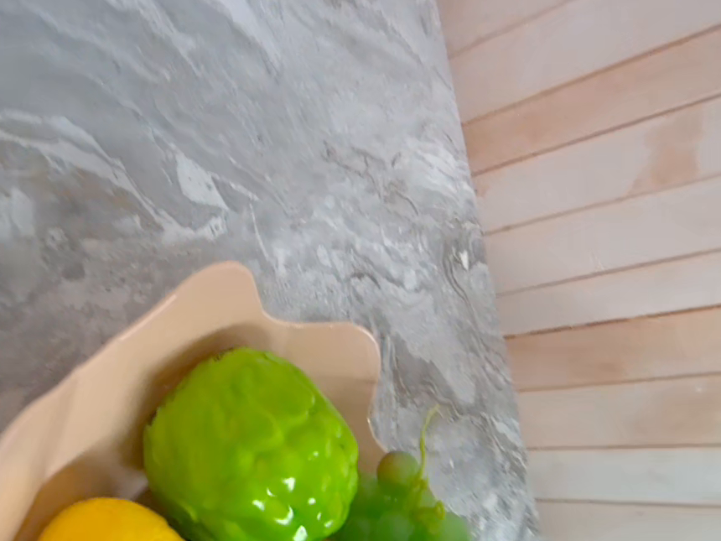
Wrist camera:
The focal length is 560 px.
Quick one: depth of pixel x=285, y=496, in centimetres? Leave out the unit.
17.4
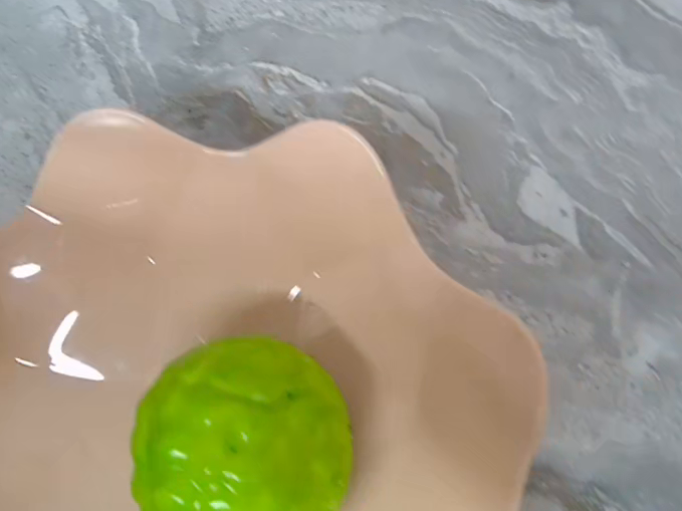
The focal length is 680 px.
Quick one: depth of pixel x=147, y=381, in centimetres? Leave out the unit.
27.6
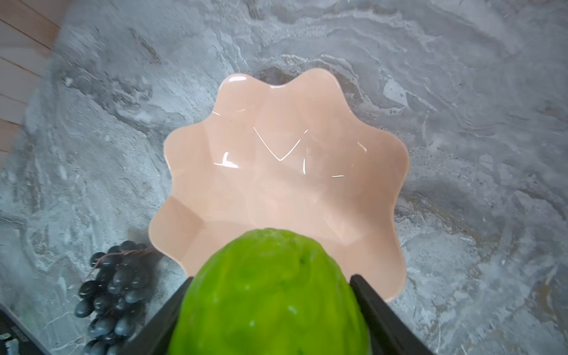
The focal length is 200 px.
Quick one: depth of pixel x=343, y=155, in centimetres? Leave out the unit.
20.5
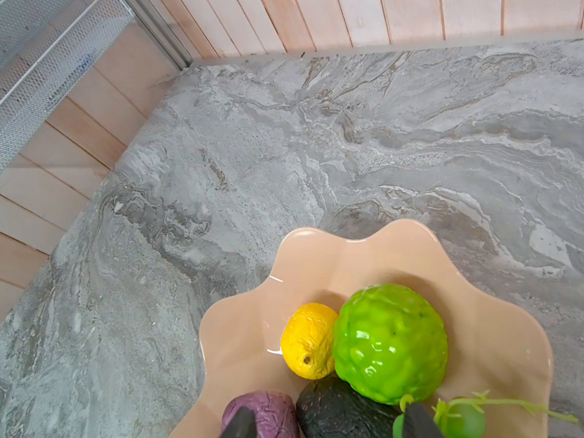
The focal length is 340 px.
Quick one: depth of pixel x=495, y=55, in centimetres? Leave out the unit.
35.7
